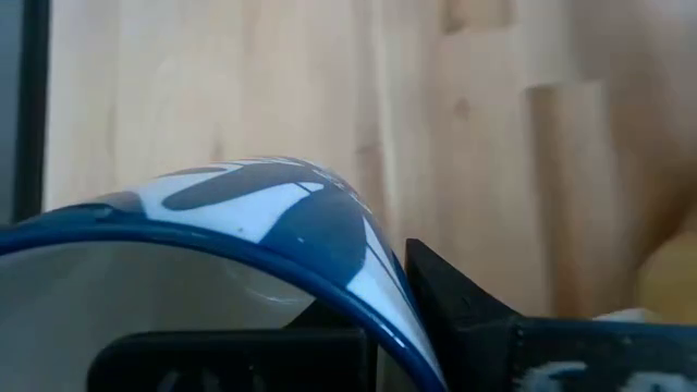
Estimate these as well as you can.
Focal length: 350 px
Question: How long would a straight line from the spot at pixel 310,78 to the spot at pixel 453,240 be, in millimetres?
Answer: Looks like 133 millimetres.

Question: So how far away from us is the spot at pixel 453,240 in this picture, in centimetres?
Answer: Depth: 20.5 centimetres.

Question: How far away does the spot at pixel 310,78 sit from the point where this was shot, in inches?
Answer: Estimated at 8.8 inches.

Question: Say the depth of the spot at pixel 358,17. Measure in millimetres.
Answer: 225 millimetres, roughly.

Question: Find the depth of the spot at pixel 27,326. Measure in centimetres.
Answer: About 7.6 centimetres from the camera.

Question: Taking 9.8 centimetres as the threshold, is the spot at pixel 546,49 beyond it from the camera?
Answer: Yes

